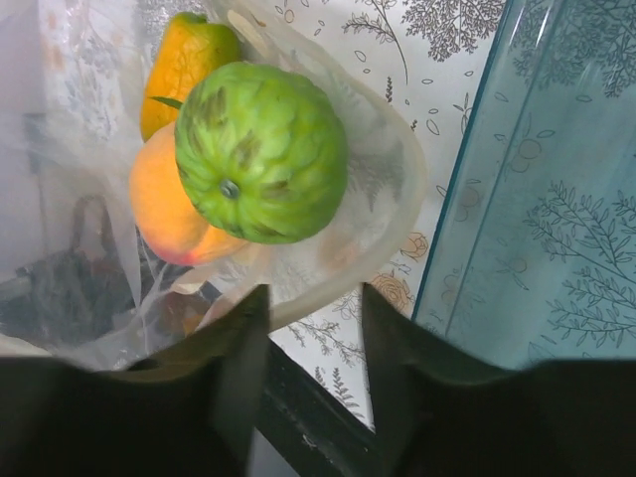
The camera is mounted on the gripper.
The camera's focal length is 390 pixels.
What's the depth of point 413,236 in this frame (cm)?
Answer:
It's 23.2cm away.
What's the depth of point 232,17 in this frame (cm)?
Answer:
It's 25.5cm away.
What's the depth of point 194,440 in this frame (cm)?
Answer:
It's 6.0cm away.
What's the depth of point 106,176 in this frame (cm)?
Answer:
It's 44.9cm away.
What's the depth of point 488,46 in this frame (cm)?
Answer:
It's 18.1cm away.
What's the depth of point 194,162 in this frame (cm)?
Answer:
It's 14.2cm away.
